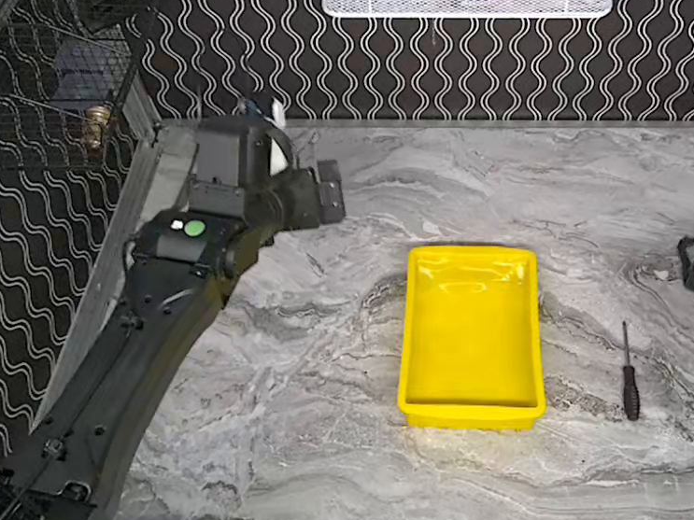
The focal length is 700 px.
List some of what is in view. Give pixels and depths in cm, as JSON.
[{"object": "yellow plastic bin", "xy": [469, 358], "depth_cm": 94.5}, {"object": "black wire mesh basket", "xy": [44, 53], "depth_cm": 96.1}]
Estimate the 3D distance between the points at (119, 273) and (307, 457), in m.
0.42
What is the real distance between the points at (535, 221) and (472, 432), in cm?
35.3
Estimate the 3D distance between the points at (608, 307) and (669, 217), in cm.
20.7
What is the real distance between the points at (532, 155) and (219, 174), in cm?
69.3
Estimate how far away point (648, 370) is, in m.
0.95
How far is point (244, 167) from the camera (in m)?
0.60
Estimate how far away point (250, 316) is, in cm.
99.4
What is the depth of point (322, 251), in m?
1.07
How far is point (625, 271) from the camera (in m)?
1.04
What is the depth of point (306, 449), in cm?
87.9
